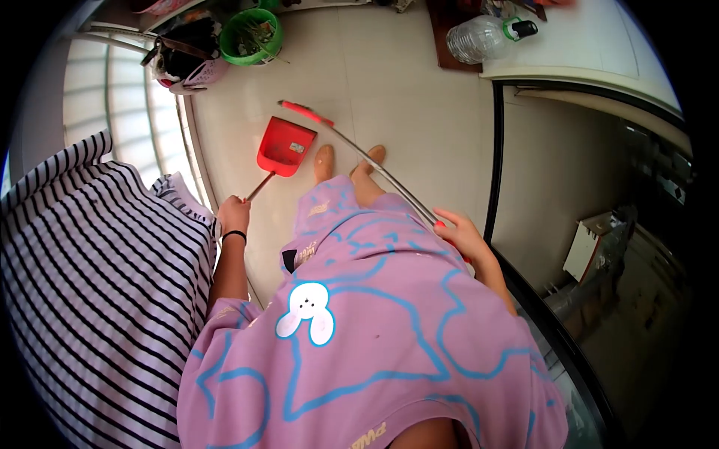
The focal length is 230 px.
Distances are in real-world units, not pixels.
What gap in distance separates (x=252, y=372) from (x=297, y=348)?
48 mm

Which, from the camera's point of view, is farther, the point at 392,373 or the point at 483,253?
the point at 483,253

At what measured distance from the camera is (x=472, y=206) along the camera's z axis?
134.2 centimetres

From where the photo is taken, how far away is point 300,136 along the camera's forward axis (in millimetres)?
1030

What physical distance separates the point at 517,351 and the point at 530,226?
1768 mm

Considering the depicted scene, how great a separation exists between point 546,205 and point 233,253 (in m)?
2.017

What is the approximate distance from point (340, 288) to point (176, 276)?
21.5 centimetres

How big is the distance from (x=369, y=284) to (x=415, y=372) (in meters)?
0.097

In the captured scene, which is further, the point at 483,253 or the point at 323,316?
the point at 483,253

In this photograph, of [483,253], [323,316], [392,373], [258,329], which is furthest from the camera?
[483,253]

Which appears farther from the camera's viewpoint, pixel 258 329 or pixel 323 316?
pixel 323 316

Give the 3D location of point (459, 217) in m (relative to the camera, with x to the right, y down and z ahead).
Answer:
(0.228, -0.030, 0.441)

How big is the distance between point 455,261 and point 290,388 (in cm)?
24.4

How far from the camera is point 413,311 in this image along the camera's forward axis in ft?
0.626

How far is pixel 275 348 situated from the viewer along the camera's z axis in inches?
6.64

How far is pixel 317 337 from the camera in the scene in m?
0.174

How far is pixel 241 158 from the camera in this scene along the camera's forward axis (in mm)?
1298

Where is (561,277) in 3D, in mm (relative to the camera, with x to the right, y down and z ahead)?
(2440, 524, 1766)

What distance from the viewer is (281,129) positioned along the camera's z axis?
1.018 meters

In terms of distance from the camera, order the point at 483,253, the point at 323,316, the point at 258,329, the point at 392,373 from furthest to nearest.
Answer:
the point at 483,253
the point at 323,316
the point at 258,329
the point at 392,373

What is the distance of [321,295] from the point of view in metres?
0.210

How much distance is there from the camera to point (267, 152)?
3.579ft

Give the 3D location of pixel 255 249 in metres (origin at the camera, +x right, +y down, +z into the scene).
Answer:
(-0.692, 0.126, 1.582)
